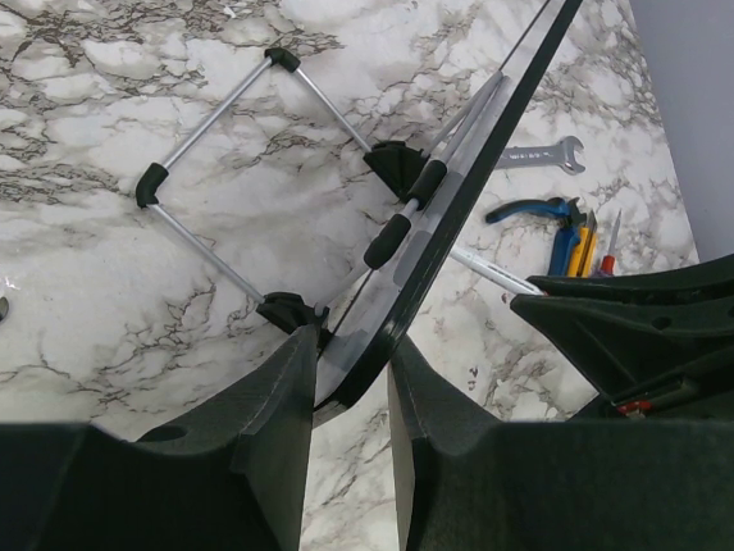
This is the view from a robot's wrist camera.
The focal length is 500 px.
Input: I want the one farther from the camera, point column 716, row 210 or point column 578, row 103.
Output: Point column 716, row 210.
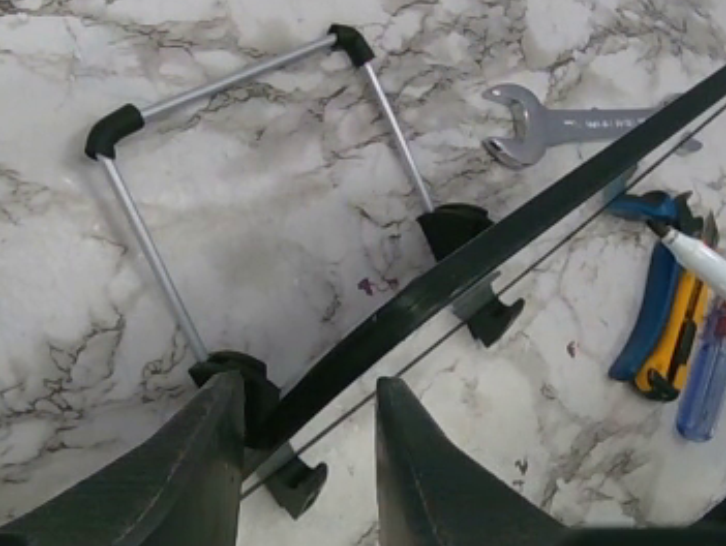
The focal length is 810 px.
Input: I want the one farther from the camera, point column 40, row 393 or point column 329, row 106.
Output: Point column 329, row 106.
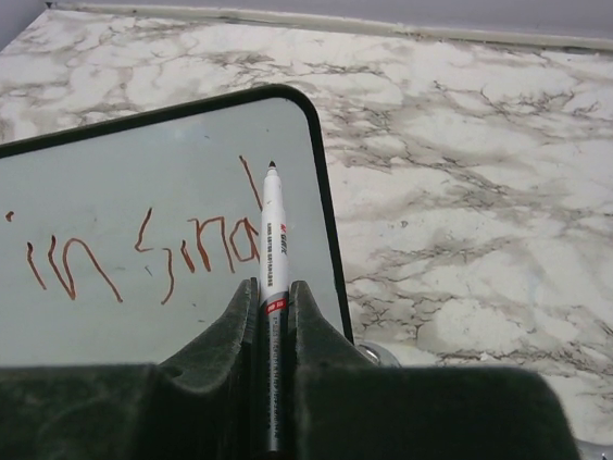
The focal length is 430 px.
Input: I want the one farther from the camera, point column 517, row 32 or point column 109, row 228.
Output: Point column 517, row 32.
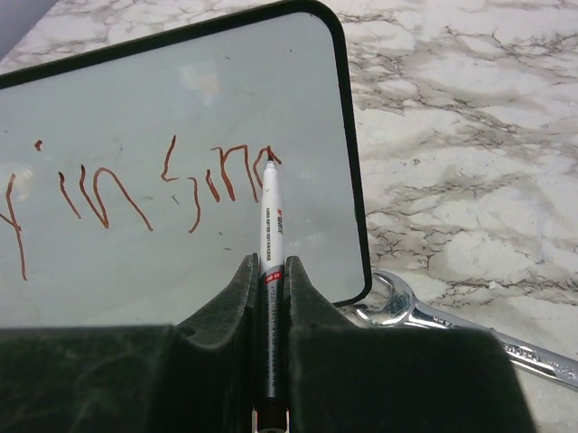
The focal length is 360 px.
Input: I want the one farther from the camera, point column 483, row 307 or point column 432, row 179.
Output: Point column 432, row 179.
